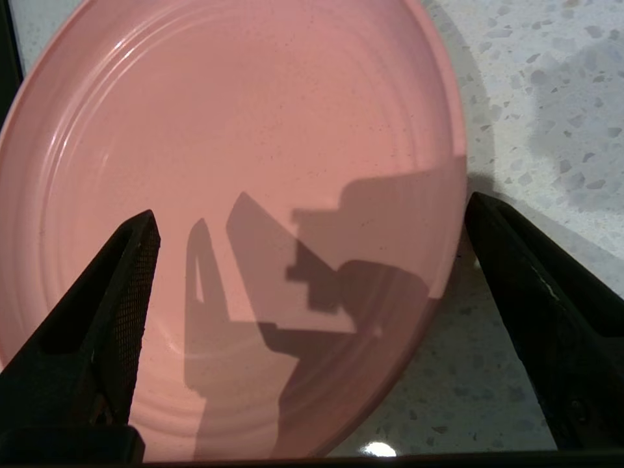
- What distance separates the spot at pixel 480,423 from the camera?
a: 6.6 centimetres b: 3.6 centimetres c: 22.2 centimetres d: 12.1 centimetres
- d
- Can you tell how far the spot at pixel 467,374 is from the camera?
a: 26.7 centimetres b: 12.4 centimetres
- b
- Tell me how far it is between the spot at pixel 480,423 and the spot at pixel 205,409.
a: 8.5 centimetres b: 3.9 centimetres
- a
- Is the spot at pixel 8,62 nearer to the camera than the spot at pixel 205,409, or the other way round?
a: the spot at pixel 8,62 b: the spot at pixel 205,409
- b
- Give me the range from the camera to the spot at pixel 267,68.
a: 5.3 centimetres b: 8.9 centimetres c: 25.8 centimetres d: 15.2 centimetres
- d
